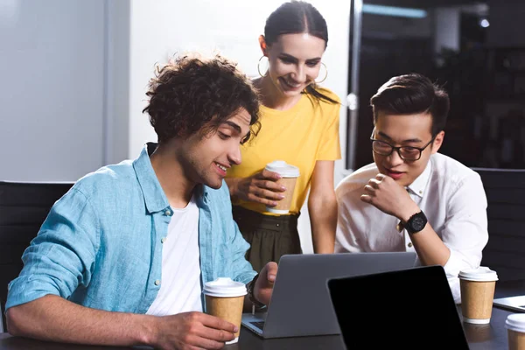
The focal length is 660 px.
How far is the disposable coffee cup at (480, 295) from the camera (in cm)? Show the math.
Opposite edges: (479, 266), (479, 324)
True size ≈ 12.3 cm
Apparent size = 324 - 266 = 58 px
Depth = focal length * true size / apparent size = 660 * 12.3 / 58 = 140.0 cm
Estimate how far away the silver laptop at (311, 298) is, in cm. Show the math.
Opposite edges: (242, 325), (415, 256)
True size ≈ 34.8 cm
Apparent size = sqrt((415 - 242)^2 + (325 - 256)^2) = 186 px
Depth = focal length * true size / apparent size = 660 * 34.8 / 186 = 123.5 cm
